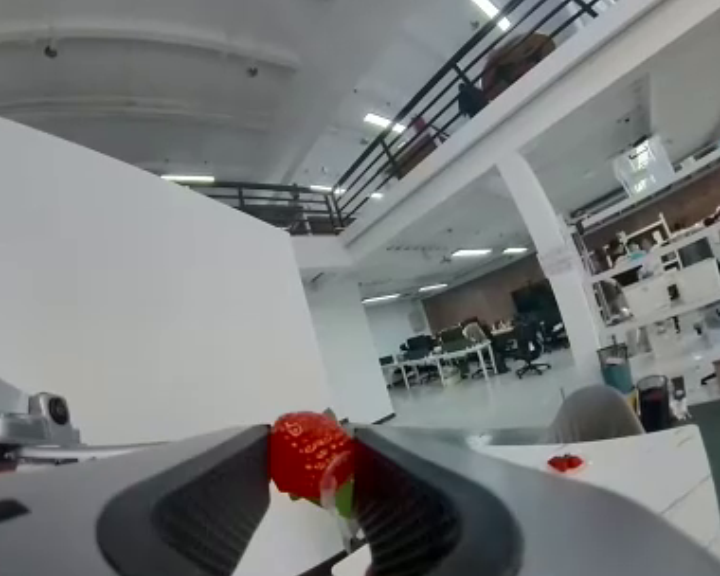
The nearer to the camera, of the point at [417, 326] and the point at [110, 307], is the point at [110, 307].
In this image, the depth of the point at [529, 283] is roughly 6.6 metres.
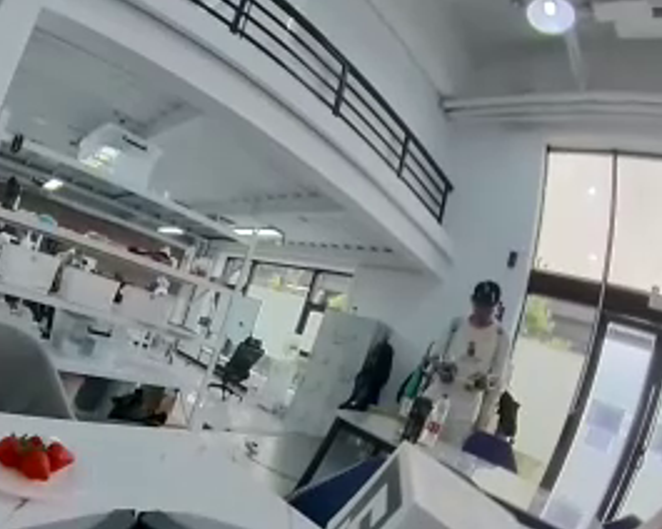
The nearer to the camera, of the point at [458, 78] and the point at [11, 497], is the point at [11, 497].
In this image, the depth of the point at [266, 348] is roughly 6.7 metres.
